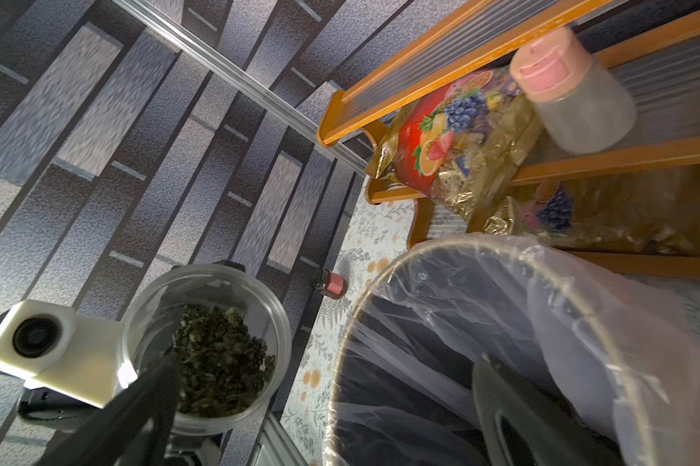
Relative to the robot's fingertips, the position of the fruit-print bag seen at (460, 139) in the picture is higher.
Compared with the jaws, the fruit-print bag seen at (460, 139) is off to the right.
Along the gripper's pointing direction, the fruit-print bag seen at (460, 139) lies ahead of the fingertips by 12 in.
